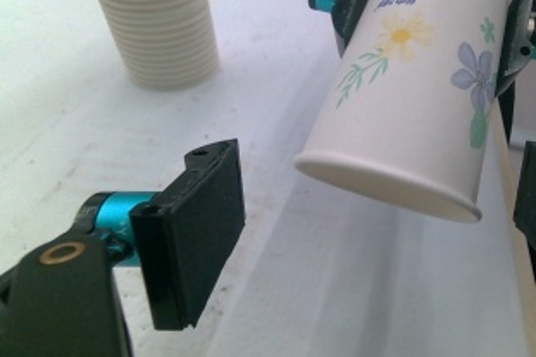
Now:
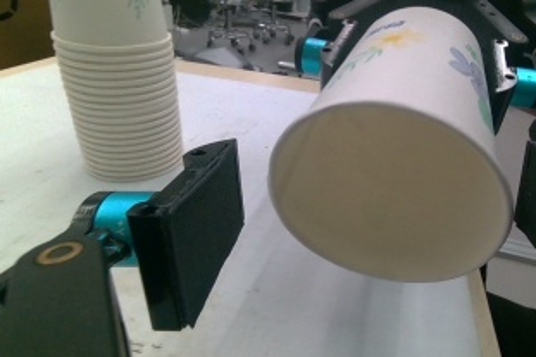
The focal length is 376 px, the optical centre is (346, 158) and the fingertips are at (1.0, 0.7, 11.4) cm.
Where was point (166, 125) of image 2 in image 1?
[200, 31]
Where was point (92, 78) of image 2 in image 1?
out of view
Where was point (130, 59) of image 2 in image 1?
out of view
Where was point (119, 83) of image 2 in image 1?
out of view
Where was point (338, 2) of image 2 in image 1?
out of view
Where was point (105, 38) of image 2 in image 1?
out of view
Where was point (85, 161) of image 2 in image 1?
[127, 69]
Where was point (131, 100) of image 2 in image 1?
[164, 7]
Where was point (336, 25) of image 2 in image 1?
out of view
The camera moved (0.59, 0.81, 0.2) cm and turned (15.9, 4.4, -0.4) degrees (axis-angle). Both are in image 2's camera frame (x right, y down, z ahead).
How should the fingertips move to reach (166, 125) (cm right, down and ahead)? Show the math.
Match in image 1: (200, 31)
Lens distortion: small, but the point shifts too little to triangulate reliably
Depth by eye ~ 28.0 cm
Right of the camera ~ -13.6 cm
Down from the camera ~ -2.5 cm
From the fingertips = (right, down, depth) - fingertips = (-13.6, -2.5, 28.0) - (1.0, 0.7, 11.4) = (-14.6, -3.2, 16.6) cm
Between the fingers? no
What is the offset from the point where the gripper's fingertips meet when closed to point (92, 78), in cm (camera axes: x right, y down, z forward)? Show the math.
Match in image 1: out of view, so can't triangulate
Depth by eye ~ 24.1 cm
Right of the camera ~ -16.5 cm
Down from the camera ~ -5.2 cm
From the fingertips = (right, down, depth) - fingertips = (-16.5, -5.2, 24.1) - (1.0, 0.7, 11.4) = (-17.5, -5.9, 12.7) cm
Between the fingers? no
